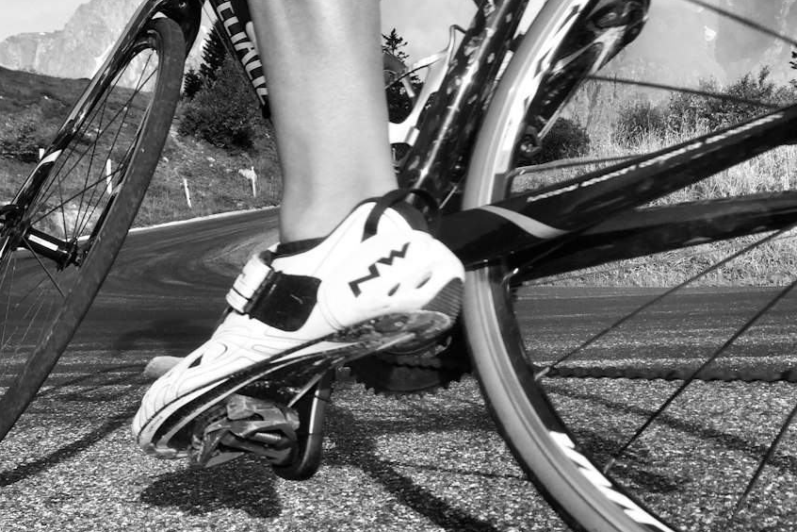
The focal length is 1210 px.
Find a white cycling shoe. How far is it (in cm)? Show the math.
Location: (311, 315)
Endpoints: (133, 421), (439, 242)
Span in pixels = sqrt((439 - 133)**2 + (421 - 242)**2) = 355 px
True span ~ 29.3 cm
Depth = focal length * true span / span in pixels = 1210 * 29.3 / 355 = 99.9 cm
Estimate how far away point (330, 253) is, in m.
0.99
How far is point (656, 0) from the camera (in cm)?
108.6
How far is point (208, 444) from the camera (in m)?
1.05
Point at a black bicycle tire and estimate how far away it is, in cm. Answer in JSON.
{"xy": [83, 289], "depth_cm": 137.1}
